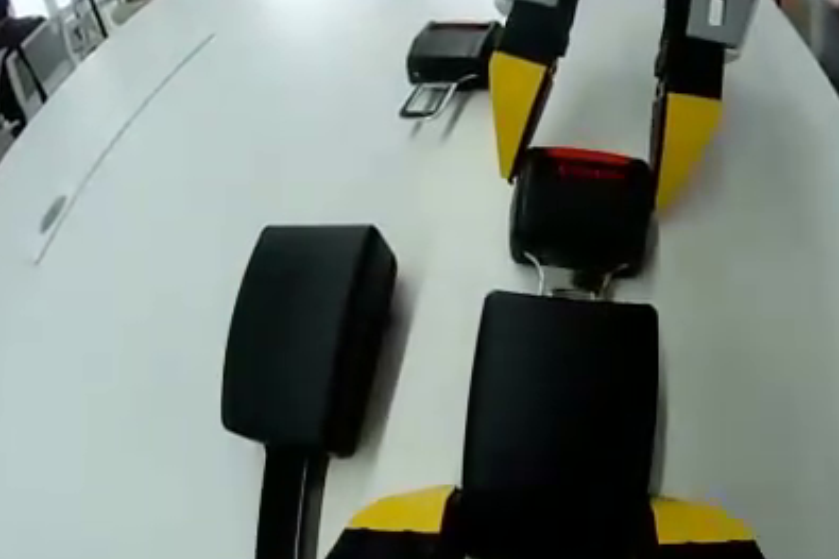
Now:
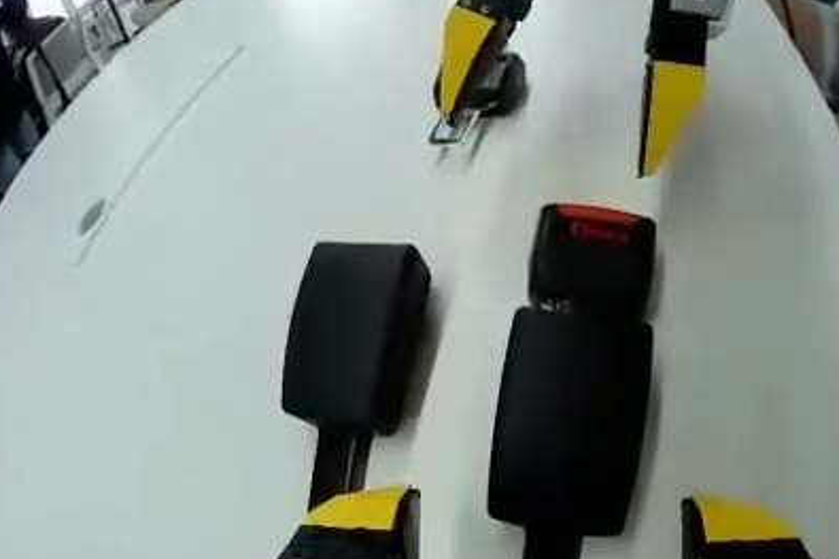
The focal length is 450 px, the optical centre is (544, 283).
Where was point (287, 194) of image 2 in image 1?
[245, 179]
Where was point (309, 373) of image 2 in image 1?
[253, 381]
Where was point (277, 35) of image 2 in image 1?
[248, 20]
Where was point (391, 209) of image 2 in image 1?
[356, 191]
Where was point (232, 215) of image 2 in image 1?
[187, 204]
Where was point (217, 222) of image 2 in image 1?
[172, 211]
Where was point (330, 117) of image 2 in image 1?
[296, 98]
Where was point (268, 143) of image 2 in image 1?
[230, 127]
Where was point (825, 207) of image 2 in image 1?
[837, 189]
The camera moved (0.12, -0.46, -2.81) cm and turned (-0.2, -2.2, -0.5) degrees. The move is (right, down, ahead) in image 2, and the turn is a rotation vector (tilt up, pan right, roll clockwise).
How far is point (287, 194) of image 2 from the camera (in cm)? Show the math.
Match in image 1: (245, 179)
Lens distortion: too large to triangulate
Depth ≈ 22.3 cm
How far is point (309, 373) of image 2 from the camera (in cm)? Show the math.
Match in image 1: (253, 381)
Lens distortion: too large to triangulate
Depth ≈ 14.6 cm
